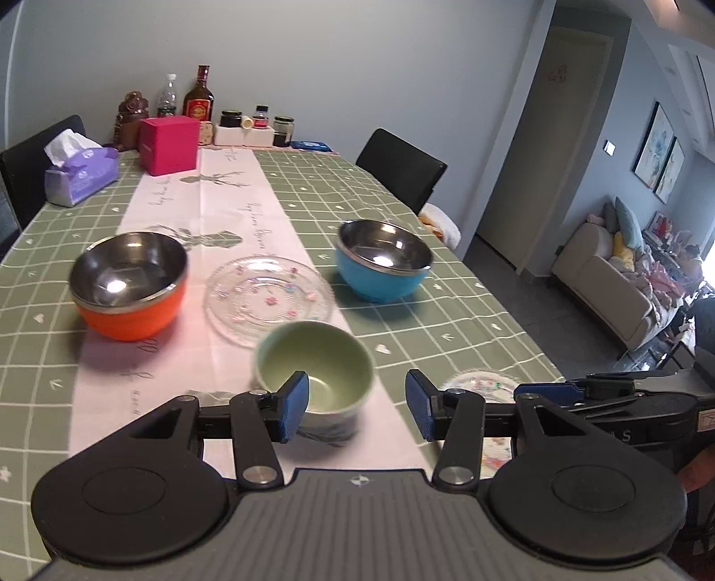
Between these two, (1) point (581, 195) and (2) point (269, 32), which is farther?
(1) point (581, 195)

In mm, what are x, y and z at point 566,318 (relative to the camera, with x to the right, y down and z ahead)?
(1559, 144, 2153)

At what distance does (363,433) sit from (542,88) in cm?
295.8

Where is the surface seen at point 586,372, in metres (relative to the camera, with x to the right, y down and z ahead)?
(1.406, 0.452, 1.678)

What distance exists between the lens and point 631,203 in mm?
2406

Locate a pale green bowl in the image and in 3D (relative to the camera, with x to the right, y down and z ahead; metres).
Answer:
(314,357), at (-0.040, 0.053, 0.298)

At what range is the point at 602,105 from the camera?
160.9 centimetres

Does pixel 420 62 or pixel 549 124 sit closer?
pixel 420 62

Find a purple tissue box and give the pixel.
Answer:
(81, 175)

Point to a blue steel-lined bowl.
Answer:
(381,263)

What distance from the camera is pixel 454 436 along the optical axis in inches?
2.92

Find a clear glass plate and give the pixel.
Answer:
[268,300]

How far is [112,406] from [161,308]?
101 millimetres

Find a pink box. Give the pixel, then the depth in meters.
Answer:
[169,145], 0.597 meters

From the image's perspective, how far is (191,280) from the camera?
379 millimetres

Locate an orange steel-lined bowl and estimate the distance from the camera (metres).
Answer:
(129,290), 0.285 metres

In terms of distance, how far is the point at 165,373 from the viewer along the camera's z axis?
10.52 inches

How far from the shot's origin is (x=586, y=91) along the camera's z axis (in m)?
1.680

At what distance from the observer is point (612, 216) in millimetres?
2215

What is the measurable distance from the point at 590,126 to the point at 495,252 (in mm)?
1394

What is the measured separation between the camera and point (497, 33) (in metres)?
1.022

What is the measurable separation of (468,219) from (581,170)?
1.218 metres

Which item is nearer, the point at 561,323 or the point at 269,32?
the point at 269,32
